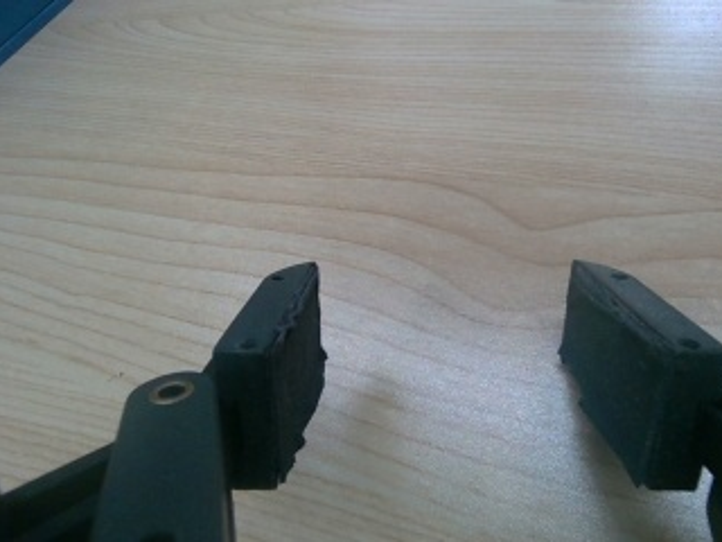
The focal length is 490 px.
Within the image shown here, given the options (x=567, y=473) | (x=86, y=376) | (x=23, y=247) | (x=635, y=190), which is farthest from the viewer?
(x=23, y=247)

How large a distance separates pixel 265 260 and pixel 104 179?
95mm

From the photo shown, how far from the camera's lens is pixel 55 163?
221mm

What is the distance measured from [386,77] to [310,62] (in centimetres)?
4.0

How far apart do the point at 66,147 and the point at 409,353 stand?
0.629 ft

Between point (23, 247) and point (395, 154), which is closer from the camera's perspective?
point (395, 154)

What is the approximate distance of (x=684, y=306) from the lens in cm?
10.3

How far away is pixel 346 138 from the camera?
170mm

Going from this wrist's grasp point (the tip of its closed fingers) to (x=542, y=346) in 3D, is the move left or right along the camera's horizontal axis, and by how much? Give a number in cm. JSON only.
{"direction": "right", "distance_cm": 2.3}

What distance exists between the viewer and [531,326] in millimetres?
112

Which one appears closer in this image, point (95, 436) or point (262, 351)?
point (262, 351)

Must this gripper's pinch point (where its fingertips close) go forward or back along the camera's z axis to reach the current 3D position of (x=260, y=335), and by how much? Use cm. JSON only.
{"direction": "back", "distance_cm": 3.9}

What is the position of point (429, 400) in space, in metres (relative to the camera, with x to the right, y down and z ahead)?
(0.016, 0.029, 0.110)

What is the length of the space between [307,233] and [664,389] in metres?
0.108

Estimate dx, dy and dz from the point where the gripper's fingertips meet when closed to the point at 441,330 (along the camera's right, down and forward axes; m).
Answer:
(0.002, 0.008, 0.008)

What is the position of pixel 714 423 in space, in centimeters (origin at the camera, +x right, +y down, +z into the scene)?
(4.7, 2.0, 6.1)

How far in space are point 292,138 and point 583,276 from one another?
0.406 ft

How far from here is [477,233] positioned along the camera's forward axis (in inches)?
5.16

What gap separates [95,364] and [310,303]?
9.3 cm

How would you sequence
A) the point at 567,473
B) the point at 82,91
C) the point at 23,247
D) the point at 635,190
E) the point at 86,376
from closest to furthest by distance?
the point at 567,473 < the point at 635,190 < the point at 86,376 < the point at 23,247 < the point at 82,91

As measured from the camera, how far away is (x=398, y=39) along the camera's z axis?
0.634ft

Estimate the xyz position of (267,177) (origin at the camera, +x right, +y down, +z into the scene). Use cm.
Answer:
(-3.2, -3.2, 17.1)

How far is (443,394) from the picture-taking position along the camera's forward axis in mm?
110

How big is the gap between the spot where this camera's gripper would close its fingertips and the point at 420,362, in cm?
1.7

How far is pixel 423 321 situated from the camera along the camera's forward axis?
0.400 ft

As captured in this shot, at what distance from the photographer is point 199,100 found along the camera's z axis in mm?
214

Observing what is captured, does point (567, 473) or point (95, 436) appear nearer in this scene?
point (567, 473)
